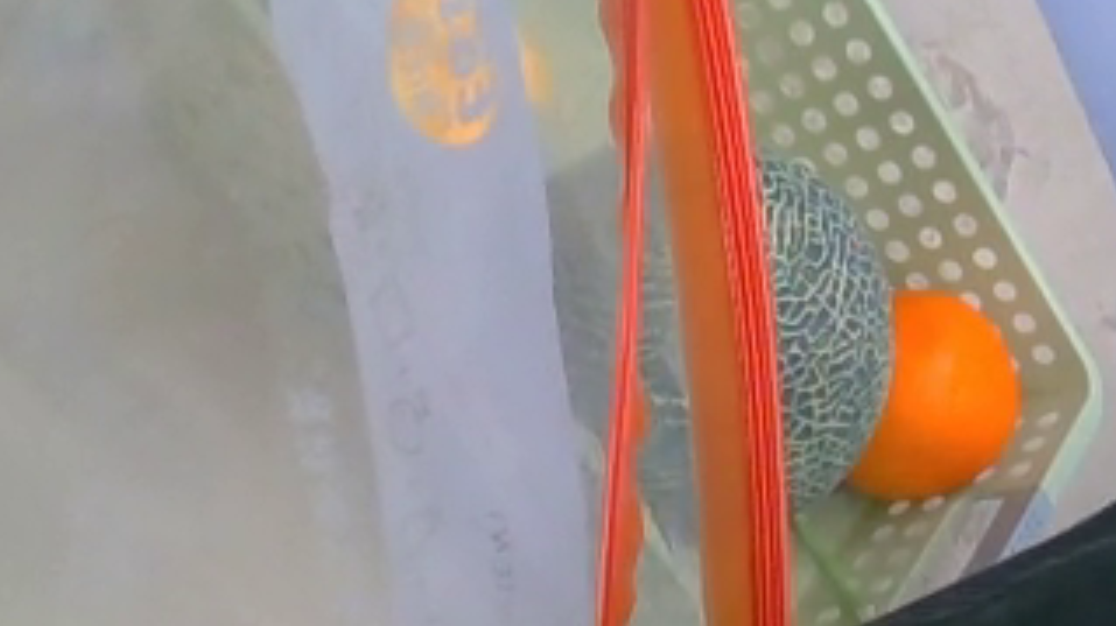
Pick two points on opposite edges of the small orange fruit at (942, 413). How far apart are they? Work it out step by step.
True size: about 7.4 cm
Opposite edges: (921, 500), (971, 300)
Size in the image = sqrt((971 - 921)^2 + (500 - 300)^2) = 206 px
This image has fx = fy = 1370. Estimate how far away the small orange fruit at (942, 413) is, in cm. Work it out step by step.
Depth = focal length * true size / size in the image = 1370 * 7.4 / 206 = 49.2 cm
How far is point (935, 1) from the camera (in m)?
0.634
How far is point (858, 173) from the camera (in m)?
0.503
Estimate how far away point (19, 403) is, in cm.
34.1
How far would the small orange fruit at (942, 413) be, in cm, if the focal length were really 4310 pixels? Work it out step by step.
Depth = focal length * true size / size in the image = 4310 * 7.4 / 206 = 154.8 cm
